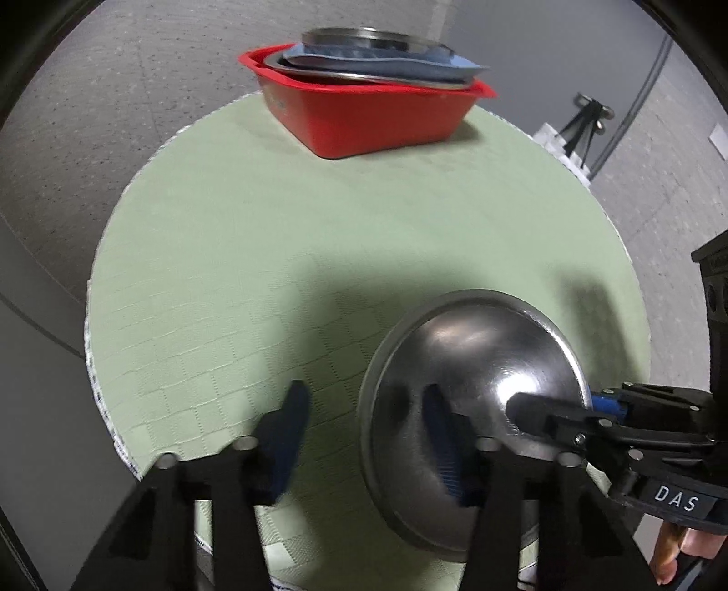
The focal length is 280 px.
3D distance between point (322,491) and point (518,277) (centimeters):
21.2
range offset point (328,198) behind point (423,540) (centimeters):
13.1
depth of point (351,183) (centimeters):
22.4
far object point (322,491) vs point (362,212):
point (362,212)
